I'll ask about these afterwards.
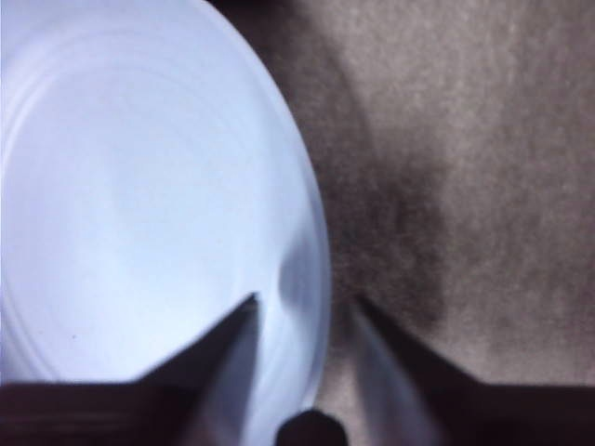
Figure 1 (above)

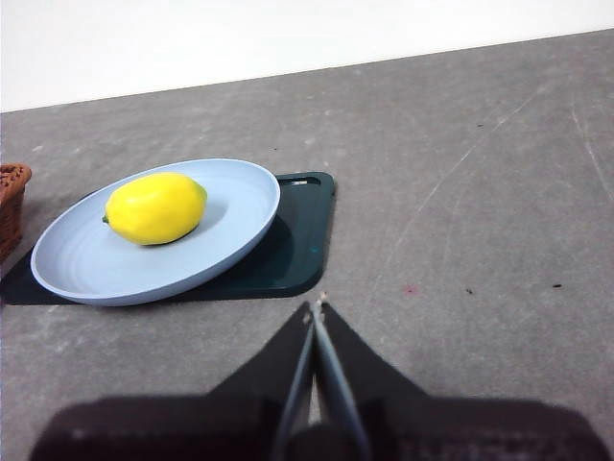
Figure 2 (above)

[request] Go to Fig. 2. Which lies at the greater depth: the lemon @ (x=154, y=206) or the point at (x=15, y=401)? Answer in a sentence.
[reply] Comparing how far the lemon @ (x=154, y=206) and the point at (x=15, y=401) are from the camera, the farther is the lemon @ (x=154, y=206).
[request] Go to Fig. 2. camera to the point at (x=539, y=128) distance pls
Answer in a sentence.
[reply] The photo places the point at (x=539, y=128) at a depth of 17.0 in.
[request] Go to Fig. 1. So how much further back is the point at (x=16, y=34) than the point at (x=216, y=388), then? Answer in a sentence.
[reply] The range offset of the point at (x=16, y=34) beyond the point at (x=216, y=388) is 3.2 in.
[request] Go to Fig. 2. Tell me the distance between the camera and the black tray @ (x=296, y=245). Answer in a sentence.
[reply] From where the picture was taken, the black tray @ (x=296, y=245) is about 13.3 in away.
